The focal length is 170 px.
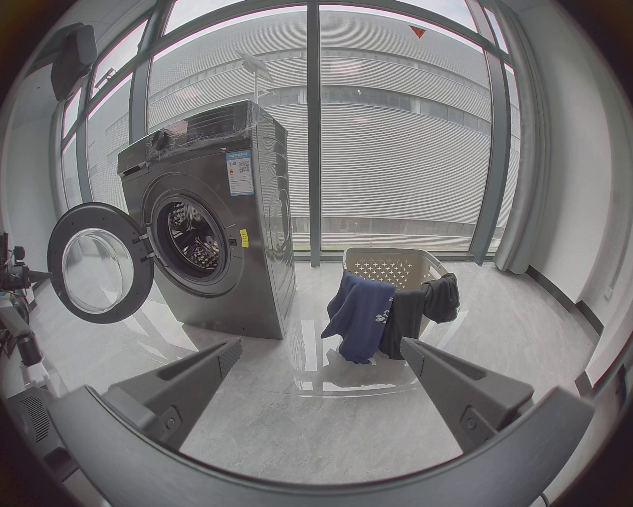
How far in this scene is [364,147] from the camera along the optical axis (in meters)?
1.008

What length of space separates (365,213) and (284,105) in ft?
3.029

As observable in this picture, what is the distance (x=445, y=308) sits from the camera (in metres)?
0.454

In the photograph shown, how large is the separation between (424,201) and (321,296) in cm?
103.8

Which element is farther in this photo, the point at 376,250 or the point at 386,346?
the point at 376,250

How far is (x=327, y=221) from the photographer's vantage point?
1260 millimetres

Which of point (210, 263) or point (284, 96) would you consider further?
point (284, 96)

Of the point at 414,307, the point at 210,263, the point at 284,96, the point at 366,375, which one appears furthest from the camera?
the point at 284,96

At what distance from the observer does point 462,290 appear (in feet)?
3.036

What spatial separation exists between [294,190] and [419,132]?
3.186 feet

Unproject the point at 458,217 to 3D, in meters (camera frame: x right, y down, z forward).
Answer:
(1.204, -0.306, 1.192)

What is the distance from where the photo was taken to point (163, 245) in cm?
51.8

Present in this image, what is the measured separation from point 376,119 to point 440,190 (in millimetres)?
709

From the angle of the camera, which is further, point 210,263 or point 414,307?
point 210,263

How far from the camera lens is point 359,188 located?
1.141m

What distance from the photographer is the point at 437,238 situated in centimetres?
128.9

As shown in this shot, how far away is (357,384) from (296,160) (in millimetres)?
1219

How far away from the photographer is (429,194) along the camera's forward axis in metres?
1.127

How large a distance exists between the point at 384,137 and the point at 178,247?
4.343 feet

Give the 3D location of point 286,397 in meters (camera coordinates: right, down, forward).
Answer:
(-0.103, 0.491, 0.473)

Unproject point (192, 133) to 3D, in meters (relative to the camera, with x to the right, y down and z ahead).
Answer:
(-0.320, -0.307, 0.323)

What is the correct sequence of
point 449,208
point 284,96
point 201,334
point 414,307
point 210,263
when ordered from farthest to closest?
point 449,208 > point 284,96 > point 201,334 > point 210,263 > point 414,307

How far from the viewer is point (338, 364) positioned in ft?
1.935
